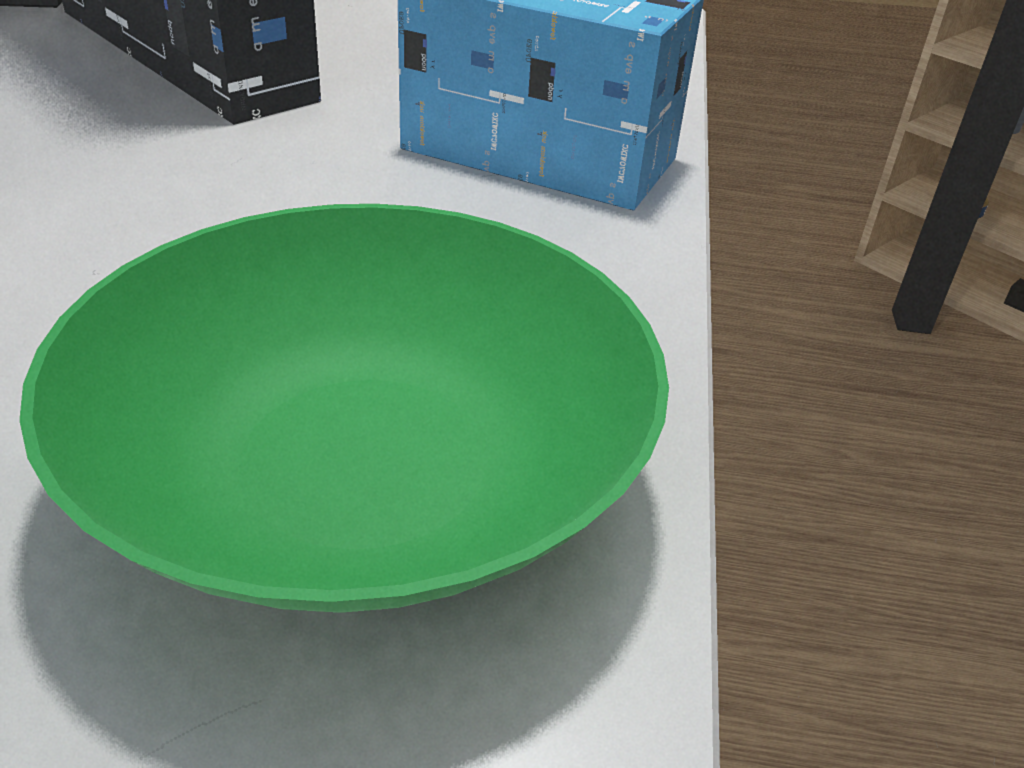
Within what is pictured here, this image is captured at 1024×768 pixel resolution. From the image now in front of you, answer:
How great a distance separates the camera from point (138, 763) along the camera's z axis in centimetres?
21.3

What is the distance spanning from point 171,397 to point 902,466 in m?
1.50

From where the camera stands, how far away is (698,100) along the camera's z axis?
53.8 centimetres

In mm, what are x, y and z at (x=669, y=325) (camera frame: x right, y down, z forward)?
(60, -22, 360)

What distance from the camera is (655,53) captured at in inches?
15.17

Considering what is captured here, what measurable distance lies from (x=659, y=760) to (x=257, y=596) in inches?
3.96

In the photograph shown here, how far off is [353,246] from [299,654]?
0.15 m

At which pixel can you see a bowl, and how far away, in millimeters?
[344, 405], 307 millimeters

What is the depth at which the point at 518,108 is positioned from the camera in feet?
1.40

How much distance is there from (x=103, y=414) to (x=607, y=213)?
0.24 m

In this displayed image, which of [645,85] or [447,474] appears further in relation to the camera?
[645,85]

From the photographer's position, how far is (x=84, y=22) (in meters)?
0.57

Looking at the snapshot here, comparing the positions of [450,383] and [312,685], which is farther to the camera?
[450,383]

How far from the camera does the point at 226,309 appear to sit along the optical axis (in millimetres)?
313

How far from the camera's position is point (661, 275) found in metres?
0.39

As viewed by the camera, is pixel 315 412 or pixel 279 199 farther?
pixel 279 199

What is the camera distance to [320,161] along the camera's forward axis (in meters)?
0.45

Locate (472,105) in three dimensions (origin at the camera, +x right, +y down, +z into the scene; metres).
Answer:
(-0.018, -0.128, 0.435)
